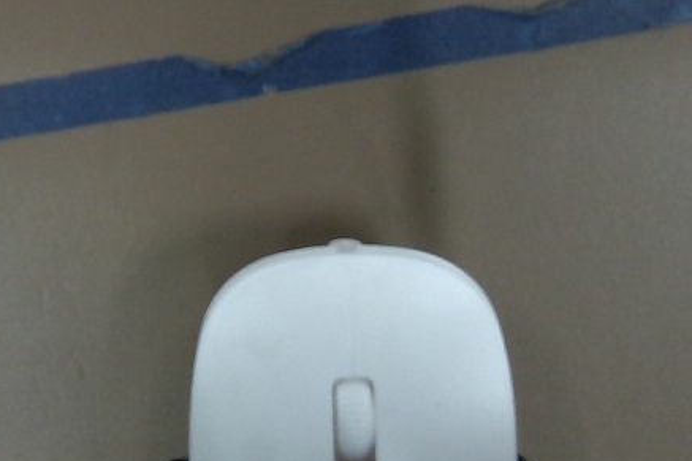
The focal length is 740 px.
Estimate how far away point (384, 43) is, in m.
0.138
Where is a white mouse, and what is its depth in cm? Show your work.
Pixel: (352, 453)
Endpoints: (190, 423), (513, 423)
Size in the image = 513 - 190 = 323 px
Real size: about 5.6 cm
Distance from the camera = focal length * real size / size in the image = 740 * 5.6 / 323 = 12.8 cm
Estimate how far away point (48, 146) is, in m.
0.142
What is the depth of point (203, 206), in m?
0.145
